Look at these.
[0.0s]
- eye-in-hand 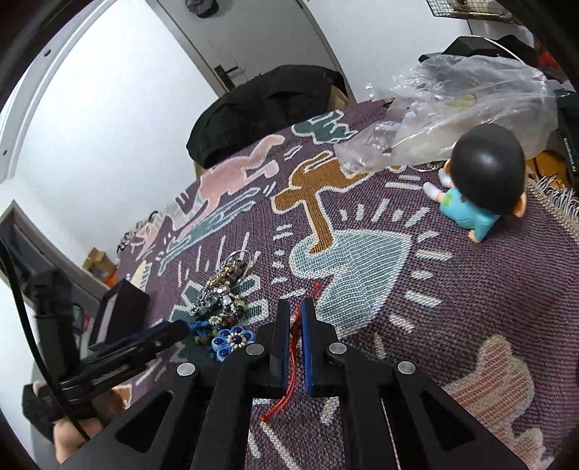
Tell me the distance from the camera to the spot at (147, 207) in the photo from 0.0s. 1.697 metres
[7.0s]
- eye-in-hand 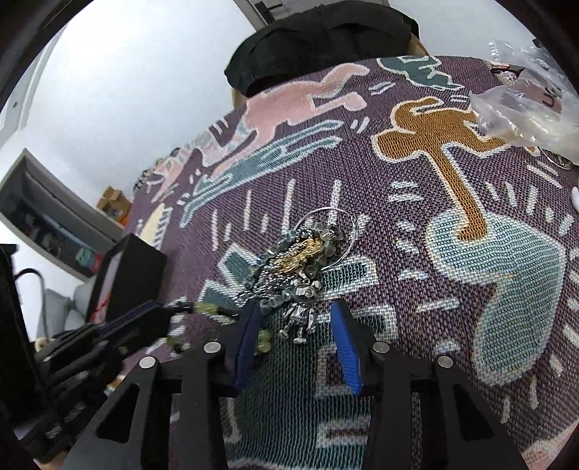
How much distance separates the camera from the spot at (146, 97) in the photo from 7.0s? 1.127 metres
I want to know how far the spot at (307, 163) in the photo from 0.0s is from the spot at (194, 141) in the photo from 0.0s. 0.466 metres
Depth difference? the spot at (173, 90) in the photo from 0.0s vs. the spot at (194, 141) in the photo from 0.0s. 0.538 metres
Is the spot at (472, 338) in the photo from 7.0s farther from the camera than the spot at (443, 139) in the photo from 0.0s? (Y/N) N
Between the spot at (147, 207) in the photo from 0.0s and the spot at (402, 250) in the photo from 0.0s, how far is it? 2.112 metres
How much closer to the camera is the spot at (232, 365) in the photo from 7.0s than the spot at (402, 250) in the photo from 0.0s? 0.097 metres
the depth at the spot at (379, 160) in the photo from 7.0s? 0.169 metres
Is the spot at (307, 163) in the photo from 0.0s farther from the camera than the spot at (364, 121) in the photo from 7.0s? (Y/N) Y
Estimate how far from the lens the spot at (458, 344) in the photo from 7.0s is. 0.085 metres
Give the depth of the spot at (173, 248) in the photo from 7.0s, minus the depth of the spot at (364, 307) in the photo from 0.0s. 0.096 metres
